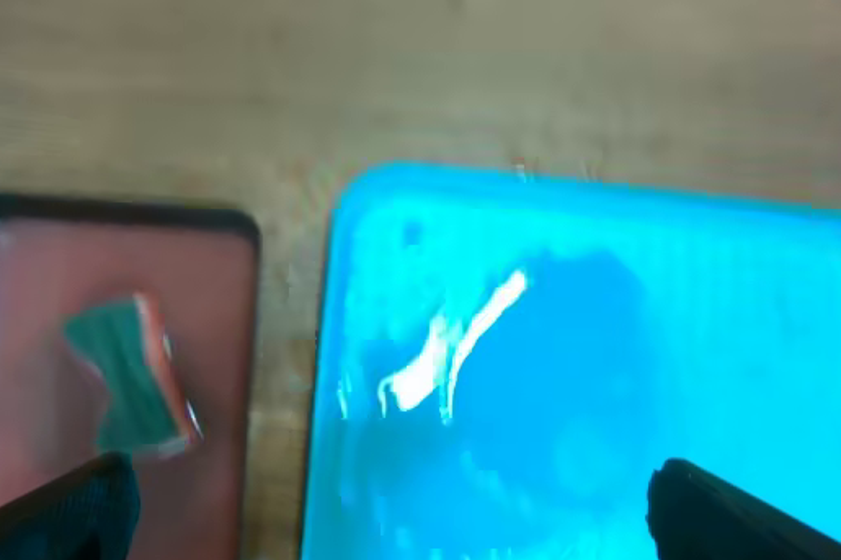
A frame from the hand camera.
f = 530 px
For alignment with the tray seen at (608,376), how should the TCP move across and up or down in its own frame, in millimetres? right 145, then down 136
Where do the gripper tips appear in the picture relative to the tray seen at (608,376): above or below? below
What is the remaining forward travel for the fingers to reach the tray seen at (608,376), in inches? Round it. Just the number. 9
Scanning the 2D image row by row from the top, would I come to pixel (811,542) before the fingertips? no
